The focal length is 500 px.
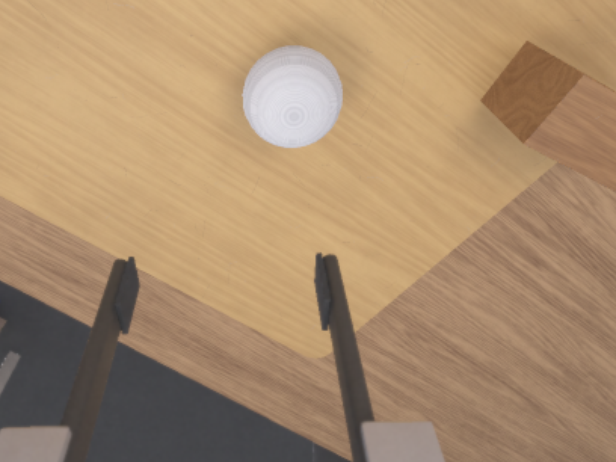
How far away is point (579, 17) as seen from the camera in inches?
11.84

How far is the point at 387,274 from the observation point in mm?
401

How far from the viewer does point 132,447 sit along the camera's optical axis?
211.6 centimetres

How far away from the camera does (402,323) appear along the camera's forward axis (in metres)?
0.434

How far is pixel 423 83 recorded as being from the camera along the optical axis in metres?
0.315

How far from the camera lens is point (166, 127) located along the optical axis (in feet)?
1.043

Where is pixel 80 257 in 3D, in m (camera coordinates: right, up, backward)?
(-0.180, -0.021, -0.374)

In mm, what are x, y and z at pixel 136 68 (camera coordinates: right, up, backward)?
(-106, 100, -294)

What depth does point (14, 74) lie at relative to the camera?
29.0 centimetres

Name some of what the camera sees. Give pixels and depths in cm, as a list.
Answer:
- block (575, 118): 26.6 cm
- ball (292, 97): 25.7 cm

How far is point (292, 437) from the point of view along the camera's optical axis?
83.17 inches
